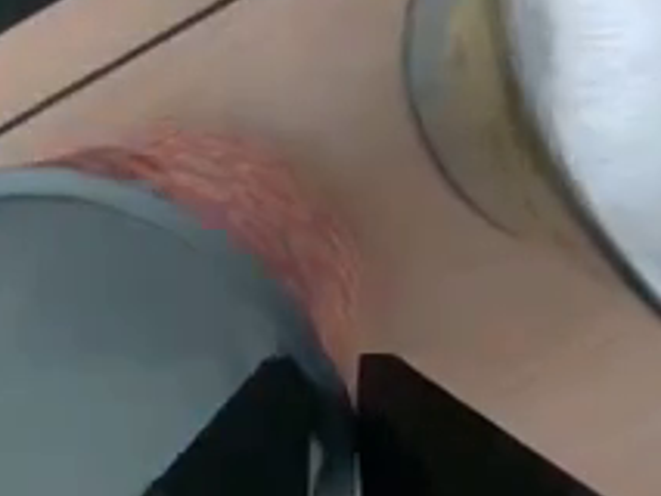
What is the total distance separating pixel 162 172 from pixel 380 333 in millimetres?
58

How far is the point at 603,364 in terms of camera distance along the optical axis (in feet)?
0.539

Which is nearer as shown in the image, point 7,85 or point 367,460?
point 367,460

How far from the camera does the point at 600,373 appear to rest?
0.164m

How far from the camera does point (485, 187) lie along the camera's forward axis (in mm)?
157

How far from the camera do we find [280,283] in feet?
0.348

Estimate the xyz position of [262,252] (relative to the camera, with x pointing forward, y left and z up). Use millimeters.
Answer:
(111, 8, 0)

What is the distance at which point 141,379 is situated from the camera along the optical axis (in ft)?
0.378

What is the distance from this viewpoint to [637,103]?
0.069m

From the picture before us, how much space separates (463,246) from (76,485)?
0.073m

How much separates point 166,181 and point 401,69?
0.060 m

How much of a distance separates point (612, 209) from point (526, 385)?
0.099m

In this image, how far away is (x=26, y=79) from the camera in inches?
10.96

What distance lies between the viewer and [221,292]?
113mm

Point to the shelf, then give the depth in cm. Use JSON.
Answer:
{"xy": [476, 373], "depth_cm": 16.4}

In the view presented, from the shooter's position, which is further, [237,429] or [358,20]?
[358,20]

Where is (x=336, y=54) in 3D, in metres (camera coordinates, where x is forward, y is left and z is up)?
(0.160, -0.001, 0.031)

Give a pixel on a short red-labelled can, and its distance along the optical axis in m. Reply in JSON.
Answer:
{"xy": [13, 404], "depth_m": 0.116}

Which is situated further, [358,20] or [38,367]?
[358,20]
